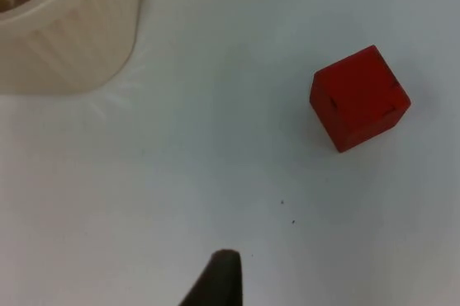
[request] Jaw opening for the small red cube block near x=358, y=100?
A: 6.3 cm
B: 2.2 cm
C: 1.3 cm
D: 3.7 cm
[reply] A
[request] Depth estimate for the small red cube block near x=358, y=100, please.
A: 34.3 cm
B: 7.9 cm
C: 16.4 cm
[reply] A
